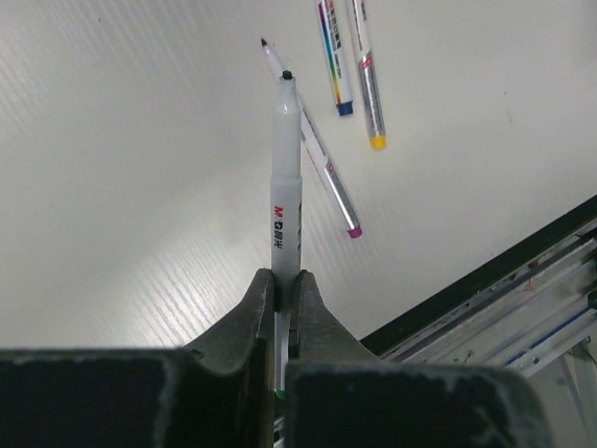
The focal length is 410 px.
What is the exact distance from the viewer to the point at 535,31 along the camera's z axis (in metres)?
0.283

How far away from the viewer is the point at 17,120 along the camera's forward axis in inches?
8.11

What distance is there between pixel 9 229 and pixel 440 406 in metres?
0.246

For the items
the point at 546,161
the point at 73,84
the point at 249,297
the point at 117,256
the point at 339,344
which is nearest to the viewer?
the point at 339,344

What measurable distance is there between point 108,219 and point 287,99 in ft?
0.516

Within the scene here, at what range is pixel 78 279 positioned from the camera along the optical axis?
230 mm

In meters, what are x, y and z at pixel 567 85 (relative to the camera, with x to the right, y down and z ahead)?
(0.203, -0.105, 0.302)

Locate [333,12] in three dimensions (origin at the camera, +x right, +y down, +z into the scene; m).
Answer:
(0.020, -0.121, 0.233)

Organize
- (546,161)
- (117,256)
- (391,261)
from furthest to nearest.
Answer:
(546,161) → (391,261) → (117,256)

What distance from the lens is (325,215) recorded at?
0.266 metres

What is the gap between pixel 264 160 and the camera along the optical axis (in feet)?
0.809

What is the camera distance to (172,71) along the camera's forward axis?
0.222 m

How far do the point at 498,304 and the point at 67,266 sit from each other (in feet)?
1.022

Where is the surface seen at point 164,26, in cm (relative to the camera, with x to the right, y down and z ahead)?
(-7.0, -10.4, 21.6)

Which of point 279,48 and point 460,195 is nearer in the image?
point 279,48

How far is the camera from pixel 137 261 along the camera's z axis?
9.35 inches

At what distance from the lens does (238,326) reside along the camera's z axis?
0.091m

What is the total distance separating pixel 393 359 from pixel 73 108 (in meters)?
0.268

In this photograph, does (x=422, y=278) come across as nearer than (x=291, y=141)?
No

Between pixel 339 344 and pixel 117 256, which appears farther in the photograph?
pixel 117 256

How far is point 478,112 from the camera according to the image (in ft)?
0.931

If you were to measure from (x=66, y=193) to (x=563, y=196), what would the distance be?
1.162 feet

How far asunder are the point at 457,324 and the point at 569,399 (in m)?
0.621
